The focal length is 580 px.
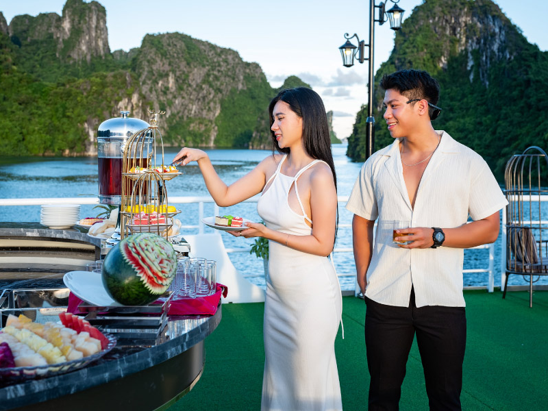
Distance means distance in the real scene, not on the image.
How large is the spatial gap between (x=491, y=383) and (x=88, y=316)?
9.34 feet

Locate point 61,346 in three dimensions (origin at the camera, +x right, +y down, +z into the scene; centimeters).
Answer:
(-52, 35, 144)

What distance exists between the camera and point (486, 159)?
149 ft

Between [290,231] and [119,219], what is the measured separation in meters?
1.17

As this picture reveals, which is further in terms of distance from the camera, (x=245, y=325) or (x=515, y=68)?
(x=515, y=68)

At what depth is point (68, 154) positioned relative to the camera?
72.2 m

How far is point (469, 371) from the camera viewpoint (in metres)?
3.87

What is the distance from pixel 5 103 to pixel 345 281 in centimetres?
6121

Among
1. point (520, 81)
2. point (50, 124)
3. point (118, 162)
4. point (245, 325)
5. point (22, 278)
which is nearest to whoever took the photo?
point (118, 162)

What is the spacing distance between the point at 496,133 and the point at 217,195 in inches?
1961

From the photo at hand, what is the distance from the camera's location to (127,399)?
1.59 meters

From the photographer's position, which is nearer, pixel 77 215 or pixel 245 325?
pixel 77 215

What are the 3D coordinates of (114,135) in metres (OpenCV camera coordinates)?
(-0.70, -0.31, 2.57)

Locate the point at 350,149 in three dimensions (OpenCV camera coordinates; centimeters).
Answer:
(1015, -741, 7683)

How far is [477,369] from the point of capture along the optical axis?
3920 millimetres

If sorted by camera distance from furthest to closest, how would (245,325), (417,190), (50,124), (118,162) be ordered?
1. (50,124)
2. (245,325)
3. (118,162)
4. (417,190)

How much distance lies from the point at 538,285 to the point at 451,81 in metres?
70.4

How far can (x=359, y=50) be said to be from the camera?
299 inches

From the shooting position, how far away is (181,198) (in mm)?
5170

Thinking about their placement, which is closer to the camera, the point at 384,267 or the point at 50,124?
the point at 384,267

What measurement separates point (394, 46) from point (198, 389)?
7751 cm

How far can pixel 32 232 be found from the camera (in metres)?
3.35

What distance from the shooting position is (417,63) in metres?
70.9
